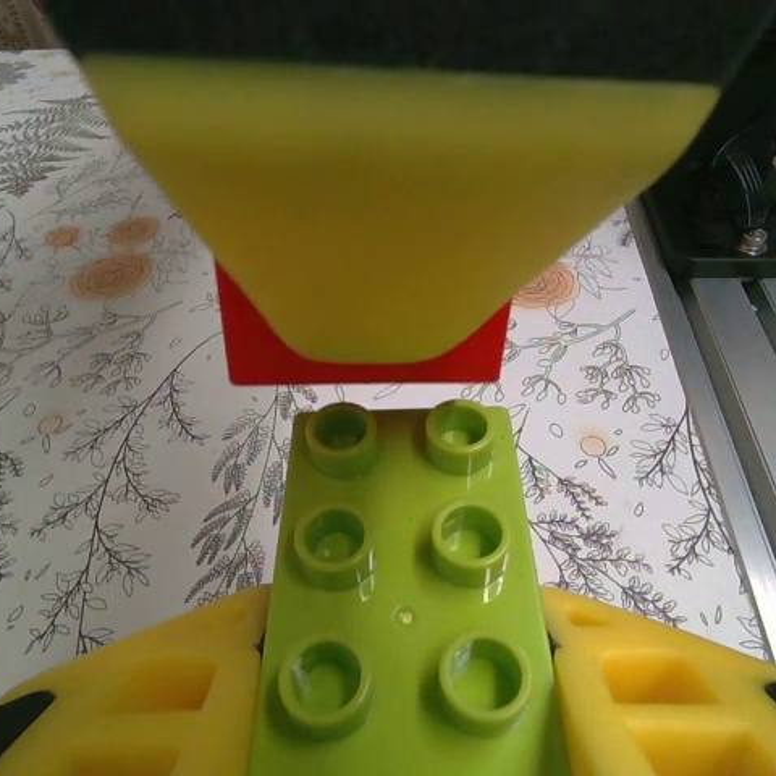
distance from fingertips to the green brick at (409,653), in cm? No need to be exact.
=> 3 centimeters.
